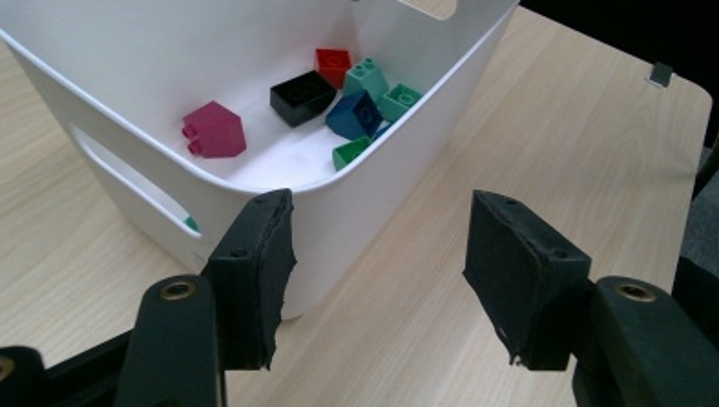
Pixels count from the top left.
<question>distance camera the surface at (254, 212)</question>
<answer>88 mm.</answer>
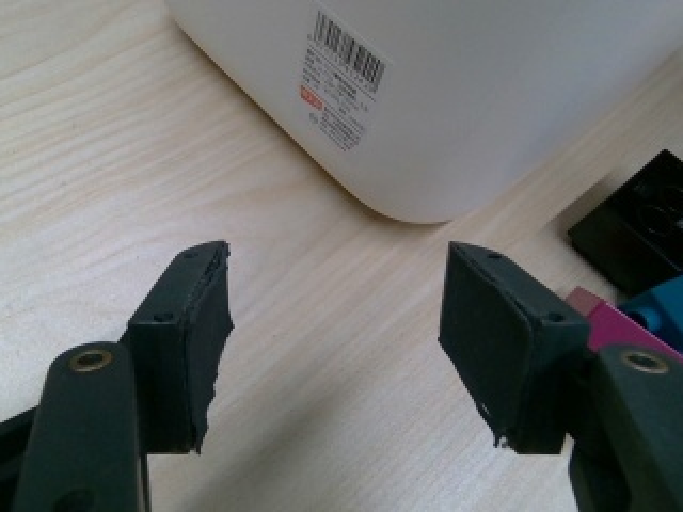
<question>distance camera the surface at (244, 144)</question>
<answer>176 mm.</answer>
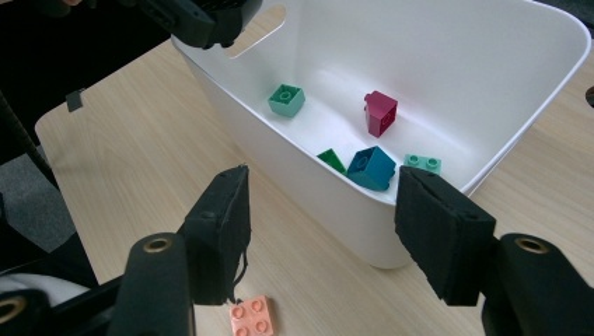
<question>distance camera the surface at (383, 270)</question>
<answer>265 mm.</answer>
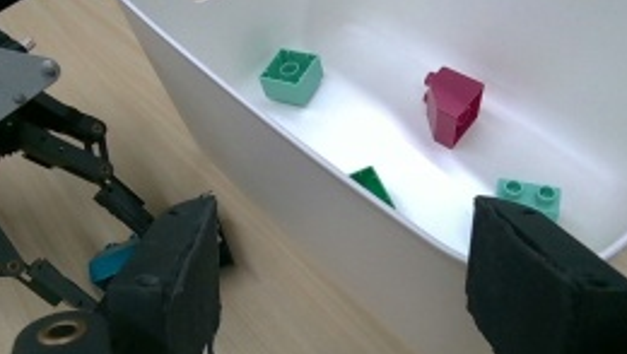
<question>distance camera the surface at (358, 104)</question>
<answer>363 mm.</answer>
